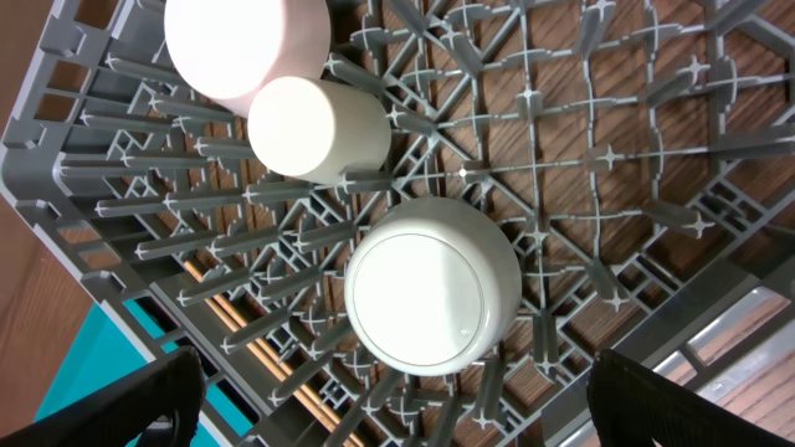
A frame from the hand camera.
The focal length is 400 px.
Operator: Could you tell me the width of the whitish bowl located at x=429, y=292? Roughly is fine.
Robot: Something like 4 in.
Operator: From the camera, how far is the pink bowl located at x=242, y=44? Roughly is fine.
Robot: The camera is 10 in from the pink bowl located at x=242, y=44.
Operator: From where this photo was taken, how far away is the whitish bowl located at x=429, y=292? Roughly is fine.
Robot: Around 9 in.
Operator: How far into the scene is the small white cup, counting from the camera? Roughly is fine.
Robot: 9 in or so.
